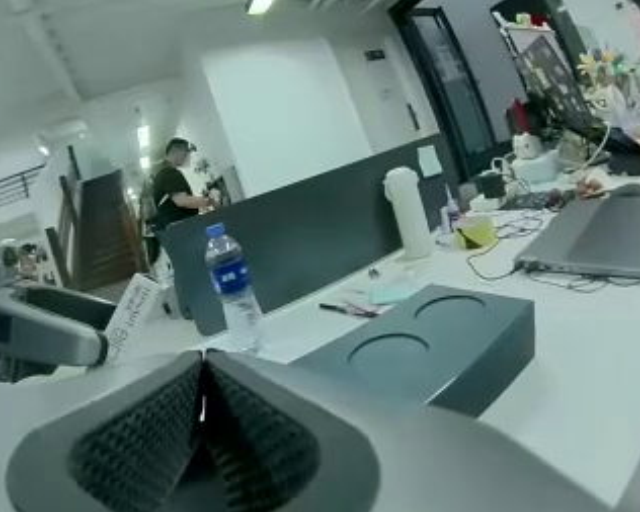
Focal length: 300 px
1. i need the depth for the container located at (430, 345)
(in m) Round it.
It's 0.32 m away.
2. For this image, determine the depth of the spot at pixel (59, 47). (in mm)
Maybe 1507 mm.
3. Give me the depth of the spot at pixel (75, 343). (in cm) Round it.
Close to 16 cm.
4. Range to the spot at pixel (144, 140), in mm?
Its depth is about 3169 mm.
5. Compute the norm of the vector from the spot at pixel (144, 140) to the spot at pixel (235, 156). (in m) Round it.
~1.74 m
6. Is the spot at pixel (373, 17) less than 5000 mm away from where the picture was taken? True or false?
true
